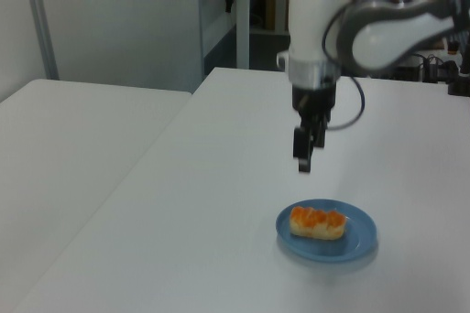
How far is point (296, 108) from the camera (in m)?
0.983
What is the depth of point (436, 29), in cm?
76.5
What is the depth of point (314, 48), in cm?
89.2
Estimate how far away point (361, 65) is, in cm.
80.5
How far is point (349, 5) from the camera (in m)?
0.845
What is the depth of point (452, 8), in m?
0.747
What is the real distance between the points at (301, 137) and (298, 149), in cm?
4.3
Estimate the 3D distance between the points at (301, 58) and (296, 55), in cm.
1.2
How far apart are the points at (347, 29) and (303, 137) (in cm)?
21.7
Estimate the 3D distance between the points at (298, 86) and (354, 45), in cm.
18.4
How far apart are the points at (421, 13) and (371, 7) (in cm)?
6.7
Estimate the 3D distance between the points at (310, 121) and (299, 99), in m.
0.044
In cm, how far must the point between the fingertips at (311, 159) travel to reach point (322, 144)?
4.6
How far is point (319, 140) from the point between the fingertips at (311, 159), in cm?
4.7
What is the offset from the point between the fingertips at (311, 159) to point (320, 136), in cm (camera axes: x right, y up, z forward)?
1.9, 4.6, 1.2
